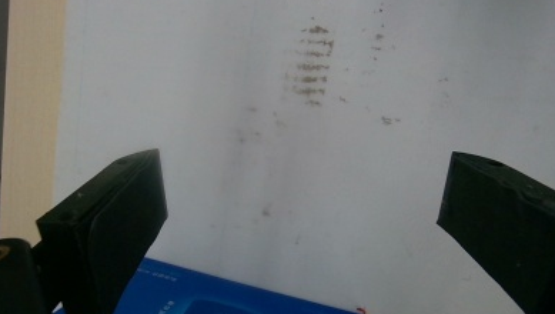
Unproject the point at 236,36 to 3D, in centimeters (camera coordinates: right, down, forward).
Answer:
(-4.0, -11.5, 29.3)

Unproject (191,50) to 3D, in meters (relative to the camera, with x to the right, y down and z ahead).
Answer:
(-0.084, -0.105, 0.301)

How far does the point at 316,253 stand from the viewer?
30.5 cm

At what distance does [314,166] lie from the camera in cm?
29.6

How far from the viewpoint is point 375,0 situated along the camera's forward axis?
0.27 metres

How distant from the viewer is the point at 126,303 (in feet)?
0.86

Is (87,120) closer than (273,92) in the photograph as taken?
No

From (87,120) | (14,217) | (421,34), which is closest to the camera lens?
(421,34)

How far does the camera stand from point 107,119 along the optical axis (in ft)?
1.06

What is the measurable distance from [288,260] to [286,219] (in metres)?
0.04

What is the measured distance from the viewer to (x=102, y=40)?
31.5cm

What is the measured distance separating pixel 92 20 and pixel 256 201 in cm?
25.3

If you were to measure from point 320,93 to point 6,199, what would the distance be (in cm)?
40.4

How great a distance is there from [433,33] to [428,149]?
0.10 metres

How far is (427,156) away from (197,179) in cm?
22.0

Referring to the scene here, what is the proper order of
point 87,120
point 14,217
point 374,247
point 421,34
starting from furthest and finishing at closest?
point 14,217 > point 87,120 > point 374,247 > point 421,34

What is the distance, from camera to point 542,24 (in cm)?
25.6

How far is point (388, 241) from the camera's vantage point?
0.963 feet

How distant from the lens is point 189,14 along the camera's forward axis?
11.73 inches

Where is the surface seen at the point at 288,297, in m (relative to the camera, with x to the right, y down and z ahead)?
(0.011, 0.140, 0.311)

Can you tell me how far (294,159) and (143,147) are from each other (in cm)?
15.9

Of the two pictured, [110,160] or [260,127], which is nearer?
[260,127]
